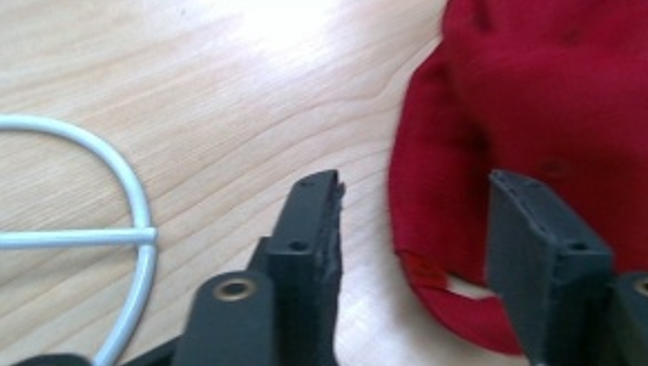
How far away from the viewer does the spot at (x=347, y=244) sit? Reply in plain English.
I'd estimate 17.5cm.

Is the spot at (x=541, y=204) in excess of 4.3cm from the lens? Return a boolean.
True

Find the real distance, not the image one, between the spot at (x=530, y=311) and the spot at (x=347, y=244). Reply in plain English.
I'd say 9.9cm.

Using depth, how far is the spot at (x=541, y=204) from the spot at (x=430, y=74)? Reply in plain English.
I get 13.7cm.

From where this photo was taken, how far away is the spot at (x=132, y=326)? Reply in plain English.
The camera is 15.7cm from the spot at (x=132, y=326).

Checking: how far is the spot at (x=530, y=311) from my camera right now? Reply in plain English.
Maybe 7.9cm.

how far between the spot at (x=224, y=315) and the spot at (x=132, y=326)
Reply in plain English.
I get 10.7cm.

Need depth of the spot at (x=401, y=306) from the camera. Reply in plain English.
Roughly 16.1cm from the viewpoint.

